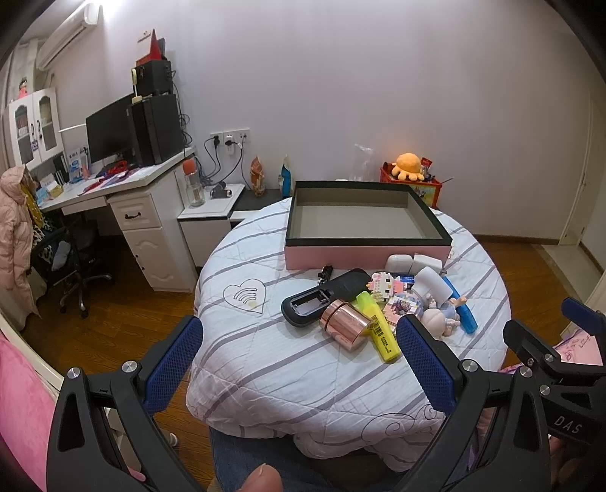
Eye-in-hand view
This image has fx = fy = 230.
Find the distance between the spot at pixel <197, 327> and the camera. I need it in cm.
About 10.1 centimetres.
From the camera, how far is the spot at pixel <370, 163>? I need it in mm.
Roughly 1283 millimetres.
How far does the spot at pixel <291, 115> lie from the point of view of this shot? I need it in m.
About 1.153 metres from the camera.
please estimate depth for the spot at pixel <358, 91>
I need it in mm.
I'd say 1041 millimetres.
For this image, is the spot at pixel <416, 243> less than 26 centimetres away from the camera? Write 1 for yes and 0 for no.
0
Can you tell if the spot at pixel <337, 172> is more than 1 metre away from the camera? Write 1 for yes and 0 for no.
1
